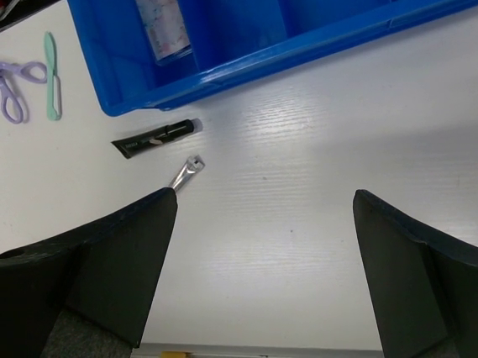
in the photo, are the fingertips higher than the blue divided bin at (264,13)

no

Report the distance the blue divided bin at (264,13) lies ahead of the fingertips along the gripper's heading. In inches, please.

9.2

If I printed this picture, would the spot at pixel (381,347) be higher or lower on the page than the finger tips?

lower

